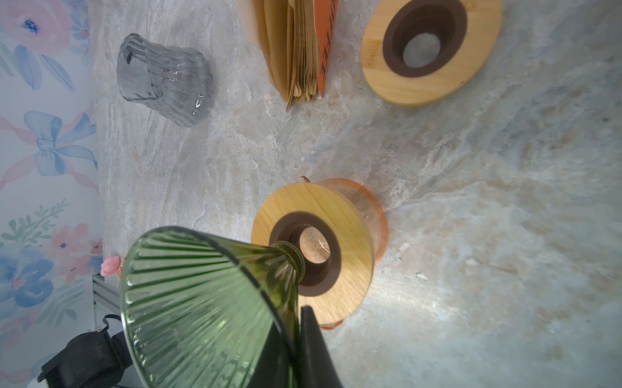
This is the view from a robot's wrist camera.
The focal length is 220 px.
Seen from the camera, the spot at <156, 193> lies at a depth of 43.7cm.
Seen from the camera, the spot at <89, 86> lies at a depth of 60.0cm.
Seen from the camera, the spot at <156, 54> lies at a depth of 27.3cm.
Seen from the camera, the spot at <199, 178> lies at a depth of 37.0cm.
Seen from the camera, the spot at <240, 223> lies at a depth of 33.0cm.
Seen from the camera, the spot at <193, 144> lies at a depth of 37.2cm.
